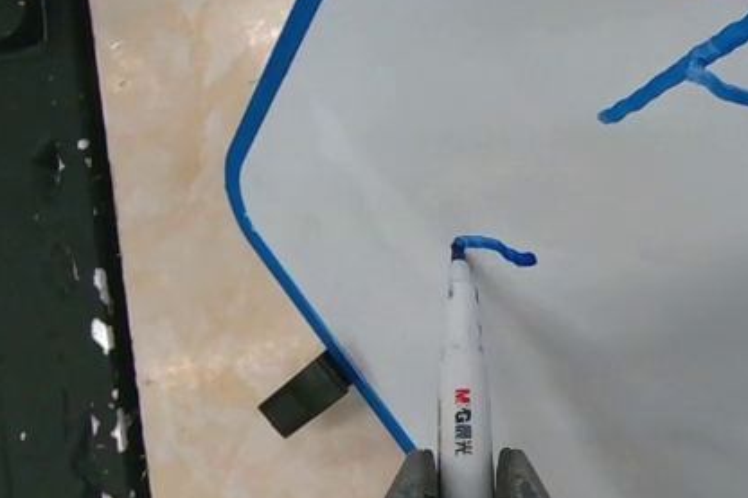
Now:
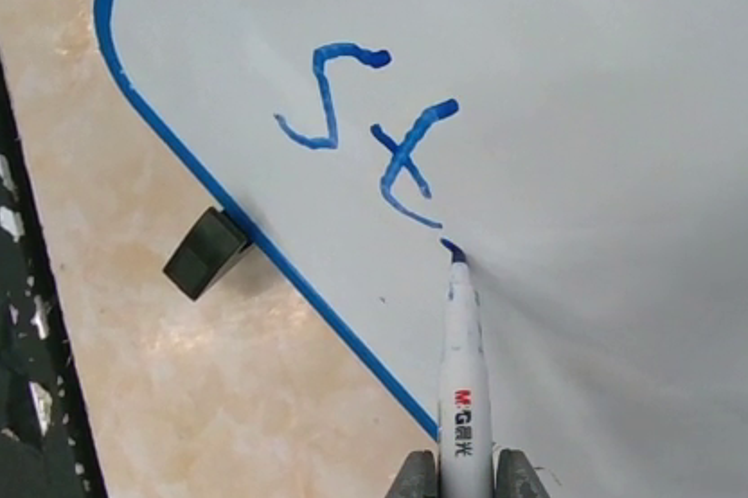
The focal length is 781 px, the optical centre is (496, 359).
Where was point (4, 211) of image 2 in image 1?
[97, 323]
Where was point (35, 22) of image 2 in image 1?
[149, 145]
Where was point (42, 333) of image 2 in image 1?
[120, 446]
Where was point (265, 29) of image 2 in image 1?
[405, 211]
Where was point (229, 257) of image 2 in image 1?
[328, 405]
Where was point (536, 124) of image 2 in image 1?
[680, 349]
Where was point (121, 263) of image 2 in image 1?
[206, 383]
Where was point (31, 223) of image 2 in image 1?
[122, 337]
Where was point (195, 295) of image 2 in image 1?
[286, 433]
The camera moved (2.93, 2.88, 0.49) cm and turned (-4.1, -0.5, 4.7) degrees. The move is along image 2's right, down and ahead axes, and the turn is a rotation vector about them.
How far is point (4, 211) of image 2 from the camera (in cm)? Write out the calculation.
Same point in image 1: (97, 323)
Lens distortion: small
Corrected for the turn = (97, 323) rotated by (4.1, 0.5, -4.7) degrees = (100, 300)
Parallax in x = 100 − 4 = 96 px
Pixels from centre = 100 − 496 = -396 px
Depth = (focal length × move right − pixels from centre × move ahead) / parallax = (781 × 2.93 − (-396) × 0.49) / 96 = (2288.33 − (-194.04)) / 96 = 2482.37 / 96 = 25.9 cm
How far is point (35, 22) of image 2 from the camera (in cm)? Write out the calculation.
Same point in image 1: (149, 145)
Lens distortion: too large to triangulate
Depth by eye ≈ 24.9 cm
